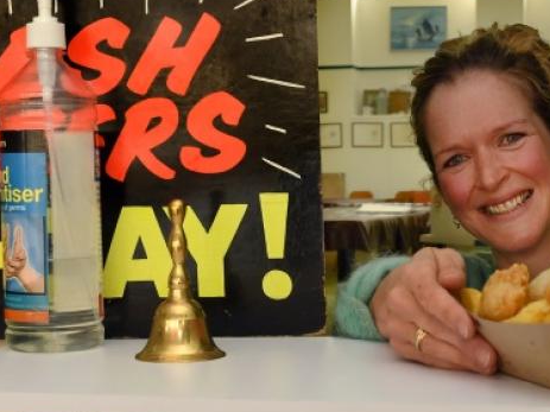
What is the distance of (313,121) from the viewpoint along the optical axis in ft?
3.76

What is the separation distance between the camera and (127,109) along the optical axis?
1.19 m

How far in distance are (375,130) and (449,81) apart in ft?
0.80

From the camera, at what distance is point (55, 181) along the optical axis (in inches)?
39.8

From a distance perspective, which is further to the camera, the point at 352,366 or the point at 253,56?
the point at 253,56

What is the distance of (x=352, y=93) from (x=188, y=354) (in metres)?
0.60

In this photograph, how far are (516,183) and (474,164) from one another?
5 cm

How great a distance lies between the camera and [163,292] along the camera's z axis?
117 cm

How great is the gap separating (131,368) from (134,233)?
0.85 ft

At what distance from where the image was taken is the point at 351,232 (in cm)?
131

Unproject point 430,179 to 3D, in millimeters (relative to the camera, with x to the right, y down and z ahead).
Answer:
(195, -33, 1212)

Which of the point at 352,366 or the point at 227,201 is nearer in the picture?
the point at 352,366

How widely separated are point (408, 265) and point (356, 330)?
0.15 metres

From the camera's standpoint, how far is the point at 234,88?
1.17 metres

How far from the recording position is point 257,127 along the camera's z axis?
3.82 ft

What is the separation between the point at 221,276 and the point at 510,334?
45cm

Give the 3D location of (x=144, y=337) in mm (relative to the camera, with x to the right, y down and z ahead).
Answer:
(-154, 156, 1165)

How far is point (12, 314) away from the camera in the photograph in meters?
1.02

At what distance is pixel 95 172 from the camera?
1052 millimetres

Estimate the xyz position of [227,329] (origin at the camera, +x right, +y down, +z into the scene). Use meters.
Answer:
(-0.06, 0.15, 1.17)
